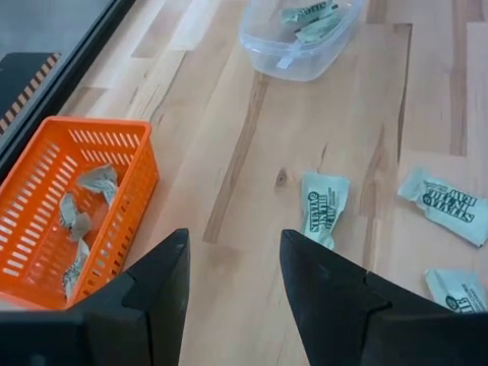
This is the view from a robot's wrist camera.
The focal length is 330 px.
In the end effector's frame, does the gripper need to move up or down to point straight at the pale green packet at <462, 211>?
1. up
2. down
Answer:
2
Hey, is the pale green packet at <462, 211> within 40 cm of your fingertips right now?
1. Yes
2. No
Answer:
1
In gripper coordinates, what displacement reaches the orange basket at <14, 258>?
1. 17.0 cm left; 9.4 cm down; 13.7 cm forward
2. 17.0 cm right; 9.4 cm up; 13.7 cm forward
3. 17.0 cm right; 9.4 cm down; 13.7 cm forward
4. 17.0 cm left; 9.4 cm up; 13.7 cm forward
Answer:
1
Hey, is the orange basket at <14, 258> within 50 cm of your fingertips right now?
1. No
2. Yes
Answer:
2
